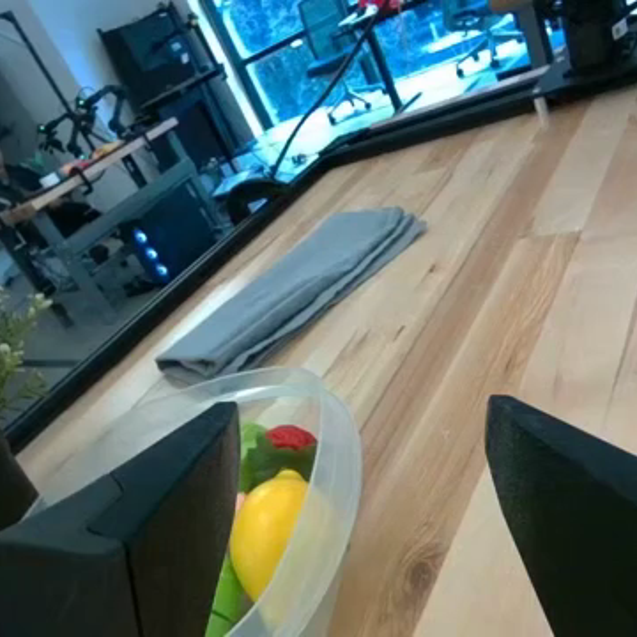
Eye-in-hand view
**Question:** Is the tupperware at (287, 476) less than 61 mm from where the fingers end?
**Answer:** no

